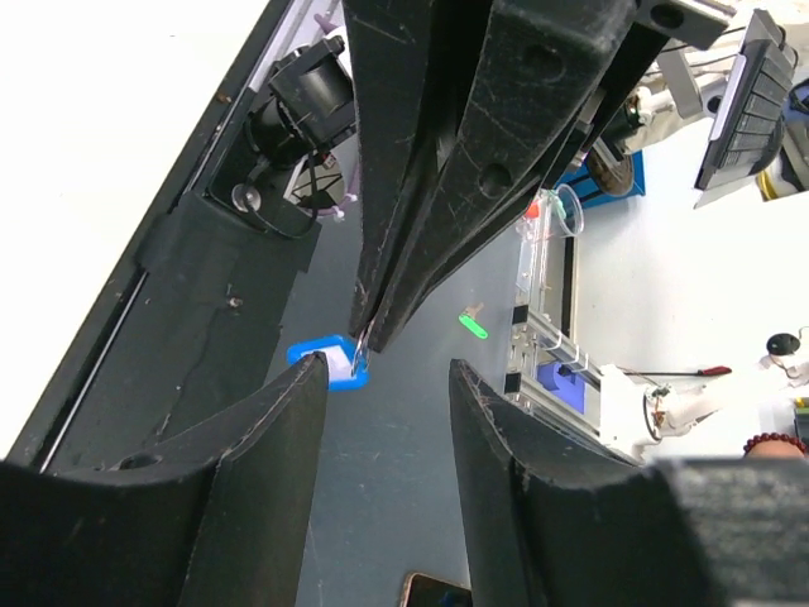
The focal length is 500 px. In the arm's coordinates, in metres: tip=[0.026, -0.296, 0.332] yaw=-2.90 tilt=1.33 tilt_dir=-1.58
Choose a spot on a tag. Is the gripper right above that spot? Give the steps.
Tag: at (338, 348)
Where the gripper would land: (90, 429)
Gap right in the image ≈ 0.007 m
Gap up in the image ≈ 0.014 m
Image right, in the arm's axes = (cos(yaw), sin(yaw)) = (cos(-2.90), sin(-2.90)) = (-0.971, -0.239)
Image up, in the arm's axes = (-sin(yaw), cos(yaw)) = (0.239, -0.971)
Move = gap right × image right + gap up × image up = 0.007 × (-0.971, -0.239) + 0.014 × (0.239, -0.971) = (-0.003, -0.015) m
Target = tip + move = (0.026, -0.296) + (-0.003, -0.015) = (0.023, -0.311) m
Distance to move = √((-0.003)² + (-0.015)²) = 0.015 m
Lined up (within 0.02 m)? 0.015 < 0.02, so yes
